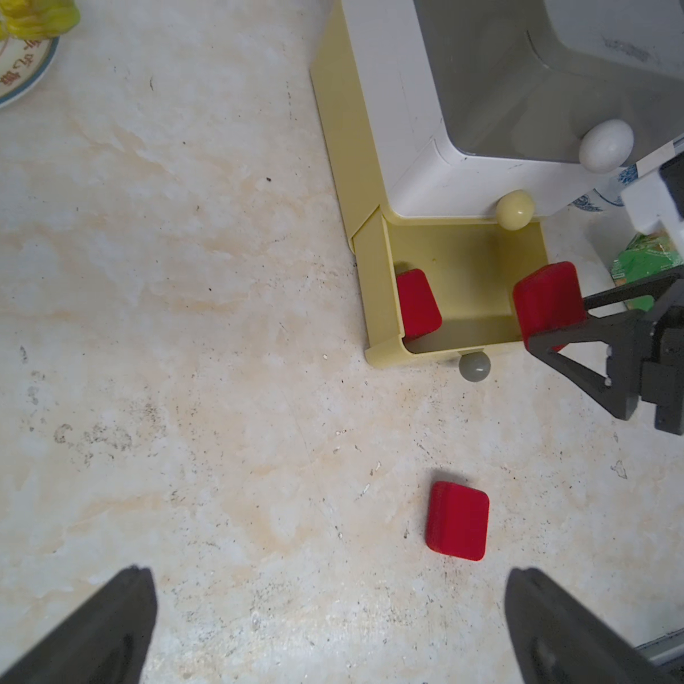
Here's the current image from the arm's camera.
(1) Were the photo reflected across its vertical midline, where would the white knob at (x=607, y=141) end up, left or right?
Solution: left
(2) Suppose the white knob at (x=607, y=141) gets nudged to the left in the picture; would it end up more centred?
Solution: yes
